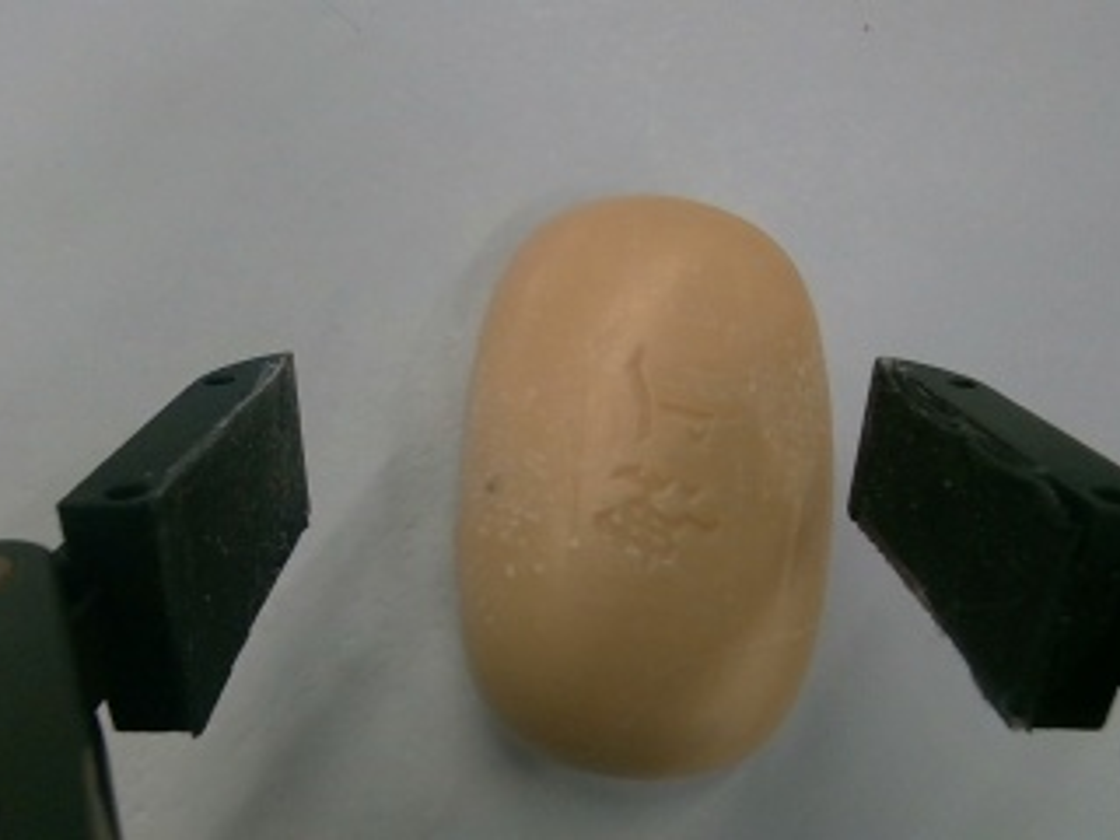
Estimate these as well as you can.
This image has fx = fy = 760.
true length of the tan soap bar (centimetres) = 9.0
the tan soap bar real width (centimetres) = 5.6
